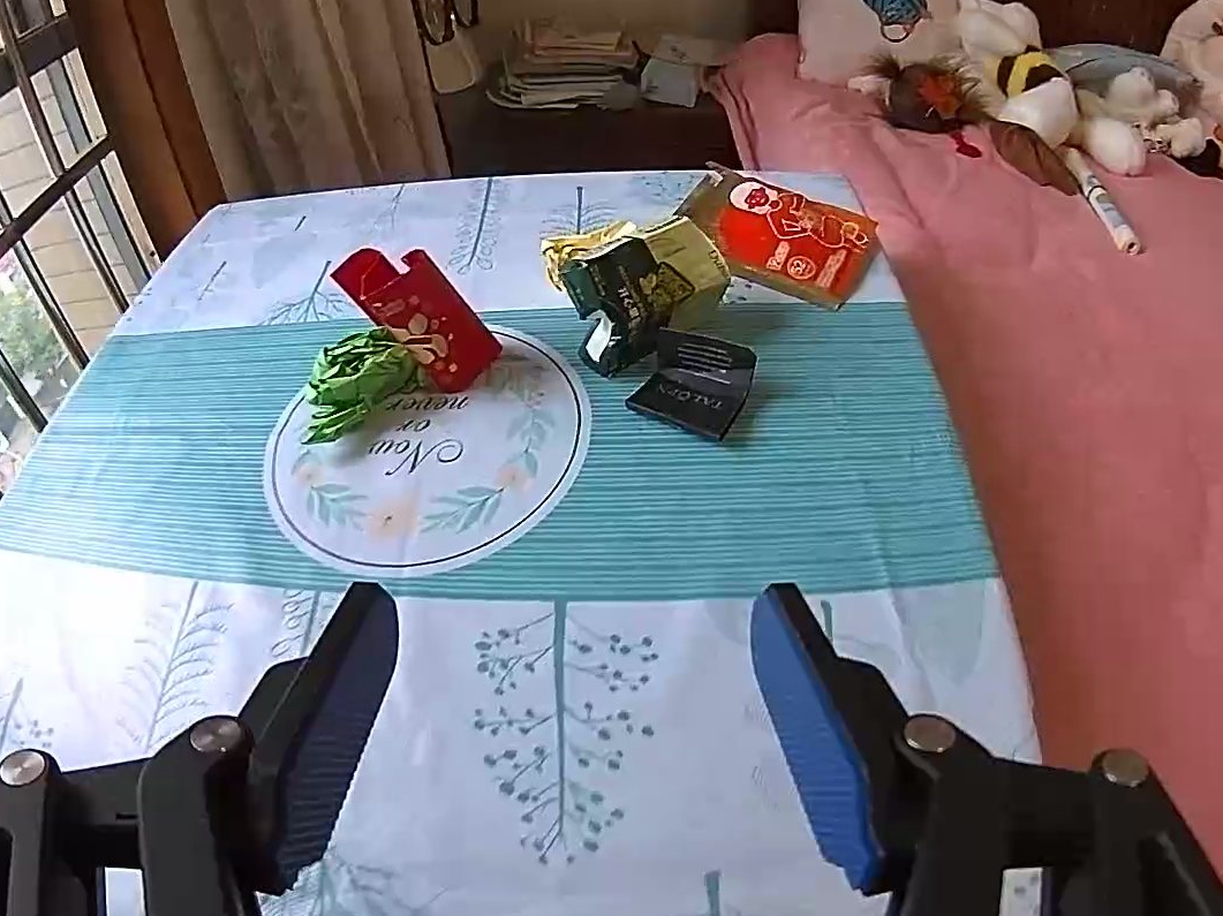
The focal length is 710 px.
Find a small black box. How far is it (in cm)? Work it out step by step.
Position in the image: (696, 399)
Opposite edges: (675, 427), (713, 336)
Span in the image = √((713 - 675)² + (427 - 336)²) = 99 px
Actual span ≈ 6.1 cm
Distance from the camera = focal length × actual span / span in the image = 710 × 6.1 / 99 = 43.7 cm
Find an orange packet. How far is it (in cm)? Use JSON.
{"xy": [786, 232], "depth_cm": 52.8}
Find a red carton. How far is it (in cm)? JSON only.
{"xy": [423, 324], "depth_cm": 42.4}
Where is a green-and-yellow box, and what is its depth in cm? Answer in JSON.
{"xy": [642, 289], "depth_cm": 42.6}
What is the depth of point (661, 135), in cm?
124.4
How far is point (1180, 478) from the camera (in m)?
0.498
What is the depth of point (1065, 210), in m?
0.838
